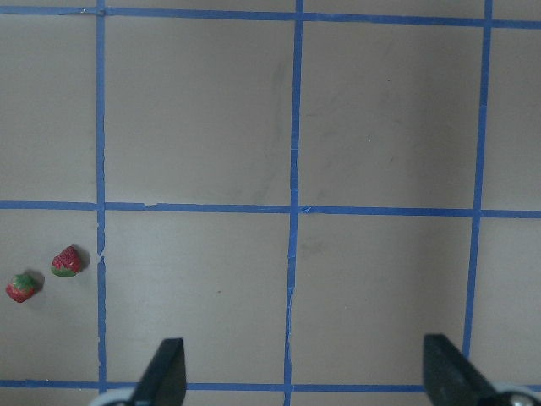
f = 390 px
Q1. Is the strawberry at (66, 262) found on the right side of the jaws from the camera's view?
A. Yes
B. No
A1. B

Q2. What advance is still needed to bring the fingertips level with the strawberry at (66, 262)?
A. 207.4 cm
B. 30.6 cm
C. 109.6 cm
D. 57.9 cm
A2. B

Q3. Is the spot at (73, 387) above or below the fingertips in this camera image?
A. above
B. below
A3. B

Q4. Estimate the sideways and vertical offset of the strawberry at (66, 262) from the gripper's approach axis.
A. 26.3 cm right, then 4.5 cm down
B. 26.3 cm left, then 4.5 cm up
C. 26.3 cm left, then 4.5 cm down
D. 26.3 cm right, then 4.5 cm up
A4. C

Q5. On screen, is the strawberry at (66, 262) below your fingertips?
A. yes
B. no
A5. B

